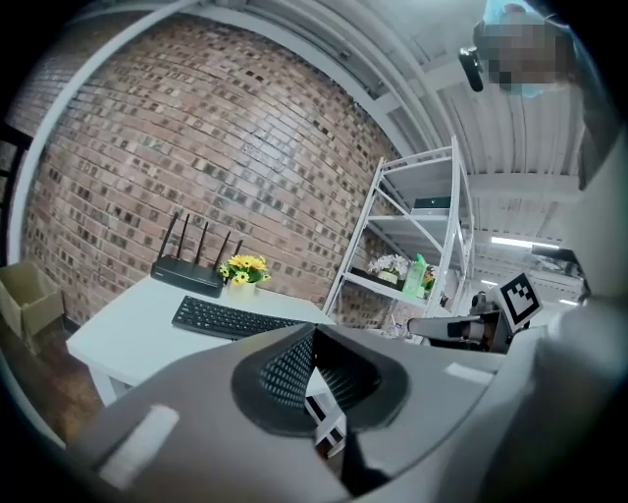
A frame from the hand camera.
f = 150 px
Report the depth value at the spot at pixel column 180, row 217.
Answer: That's 53 cm.
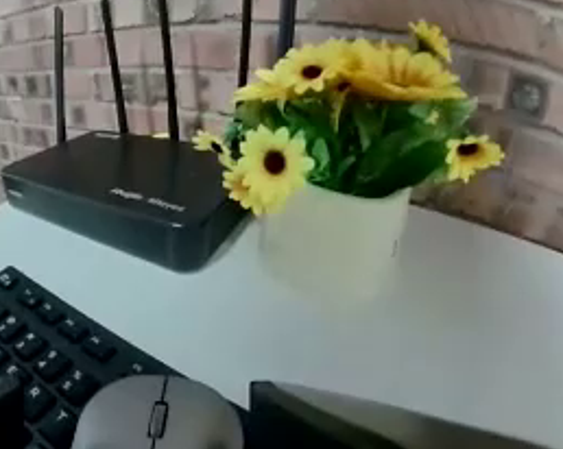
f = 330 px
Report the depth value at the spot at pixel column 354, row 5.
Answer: That's 34 cm.
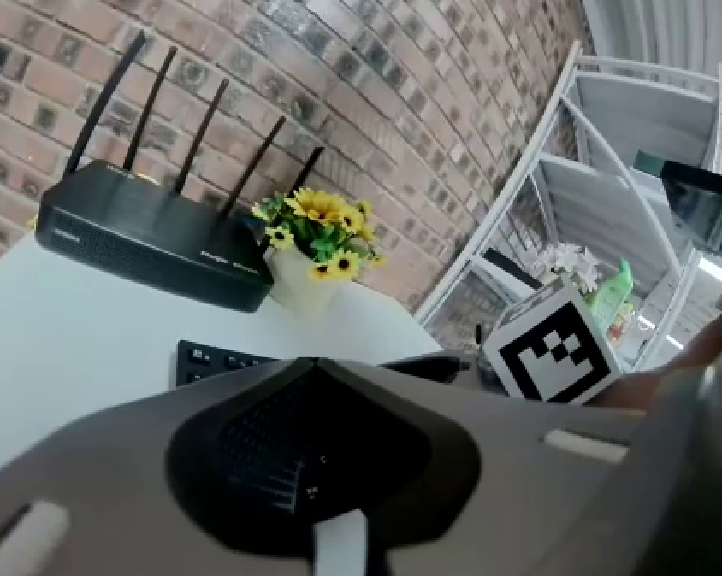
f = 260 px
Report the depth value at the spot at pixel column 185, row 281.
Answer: That's 21 cm.
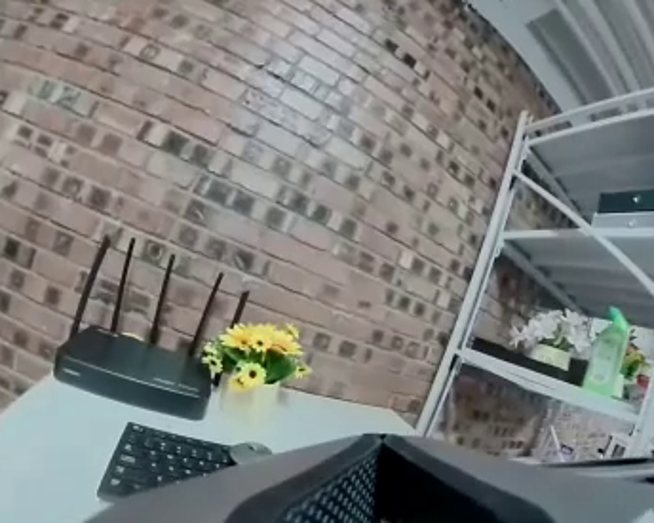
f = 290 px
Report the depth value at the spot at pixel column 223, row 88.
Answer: That's 65 cm.
